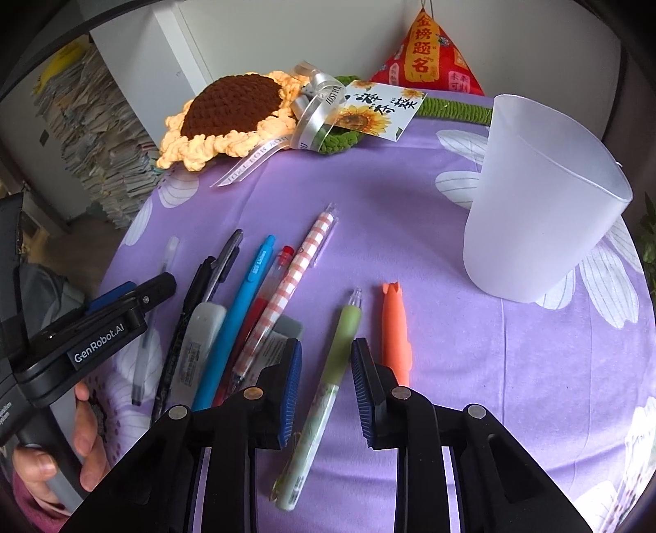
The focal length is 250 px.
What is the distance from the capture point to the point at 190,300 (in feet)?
0.520

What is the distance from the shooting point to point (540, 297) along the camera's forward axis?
0.114 metres

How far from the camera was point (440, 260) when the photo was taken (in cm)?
14.4

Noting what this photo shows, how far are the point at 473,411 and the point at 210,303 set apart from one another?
146mm

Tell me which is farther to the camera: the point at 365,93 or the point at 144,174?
the point at 144,174

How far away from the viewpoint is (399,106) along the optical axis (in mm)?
198

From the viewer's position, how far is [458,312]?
12.7 centimetres

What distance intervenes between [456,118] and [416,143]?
78mm

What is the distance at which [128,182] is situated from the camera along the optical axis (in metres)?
0.831

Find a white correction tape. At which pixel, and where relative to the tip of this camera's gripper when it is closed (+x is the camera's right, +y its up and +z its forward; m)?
(197, 340), offset (-0.076, 0.001, 0.002)

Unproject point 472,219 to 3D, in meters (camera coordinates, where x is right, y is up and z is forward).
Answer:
(0.078, 0.032, 0.115)

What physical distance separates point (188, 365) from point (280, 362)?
0.221 ft

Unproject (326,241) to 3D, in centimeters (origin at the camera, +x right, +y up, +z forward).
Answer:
(0.1, 2.6, 16.8)

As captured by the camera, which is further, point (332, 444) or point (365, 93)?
point (365, 93)

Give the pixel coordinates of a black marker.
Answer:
(185,320)

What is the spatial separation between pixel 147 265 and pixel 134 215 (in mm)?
1277

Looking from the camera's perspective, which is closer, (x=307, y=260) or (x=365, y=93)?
(x=307, y=260)

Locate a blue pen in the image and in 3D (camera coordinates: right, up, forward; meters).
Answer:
(242, 312), at (-0.049, -0.019, 0.142)

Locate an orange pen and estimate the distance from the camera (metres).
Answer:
(395,324), 0.122 metres

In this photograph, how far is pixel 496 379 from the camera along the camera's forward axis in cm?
10.4

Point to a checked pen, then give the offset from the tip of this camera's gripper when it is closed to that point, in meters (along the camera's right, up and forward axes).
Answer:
(295, 275), offset (-0.019, 0.039, 0.021)

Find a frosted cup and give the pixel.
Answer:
(541, 205)

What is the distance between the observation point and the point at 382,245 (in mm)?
158
